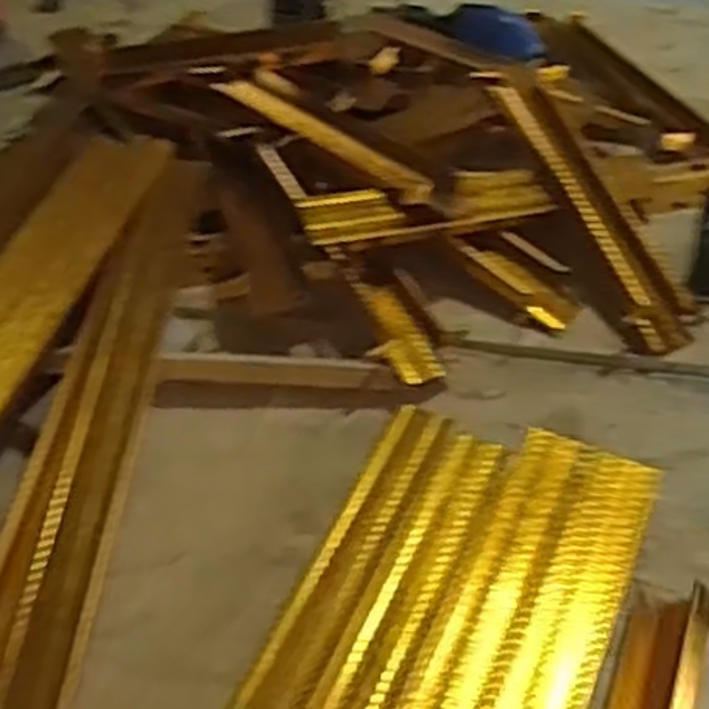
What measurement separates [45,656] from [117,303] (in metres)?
0.28

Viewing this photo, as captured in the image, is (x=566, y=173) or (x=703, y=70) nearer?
(x=566, y=173)

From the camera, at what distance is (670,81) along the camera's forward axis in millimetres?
1116

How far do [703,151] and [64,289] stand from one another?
1.961 feet

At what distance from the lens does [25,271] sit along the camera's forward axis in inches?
31.53

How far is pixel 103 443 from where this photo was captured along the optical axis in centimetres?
74.5

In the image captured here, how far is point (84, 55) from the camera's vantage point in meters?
1.06

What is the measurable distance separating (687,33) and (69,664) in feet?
3.05

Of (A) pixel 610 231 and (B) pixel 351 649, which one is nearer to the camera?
(B) pixel 351 649

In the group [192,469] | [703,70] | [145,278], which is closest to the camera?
[192,469]

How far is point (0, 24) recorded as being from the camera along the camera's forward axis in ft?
3.94

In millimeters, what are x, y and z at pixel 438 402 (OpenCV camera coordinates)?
(67, 38, 832)

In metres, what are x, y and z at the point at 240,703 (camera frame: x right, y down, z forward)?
(-0.070, 0.214, 0.652)

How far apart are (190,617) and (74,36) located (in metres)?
0.69

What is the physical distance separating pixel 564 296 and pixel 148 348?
34.2 centimetres

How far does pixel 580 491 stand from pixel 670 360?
0.15 meters

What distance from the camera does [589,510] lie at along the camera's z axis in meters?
0.73

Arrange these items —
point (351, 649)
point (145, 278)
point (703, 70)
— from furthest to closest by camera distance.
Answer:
1. point (703, 70)
2. point (145, 278)
3. point (351, 649)

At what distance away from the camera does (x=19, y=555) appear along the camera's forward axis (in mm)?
713

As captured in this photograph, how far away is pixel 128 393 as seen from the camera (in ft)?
2.53

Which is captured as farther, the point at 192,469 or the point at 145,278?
the point at 145,278

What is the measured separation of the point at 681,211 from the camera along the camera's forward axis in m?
0.91

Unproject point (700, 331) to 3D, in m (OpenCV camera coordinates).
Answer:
(0.284, -0.019, 0.851)
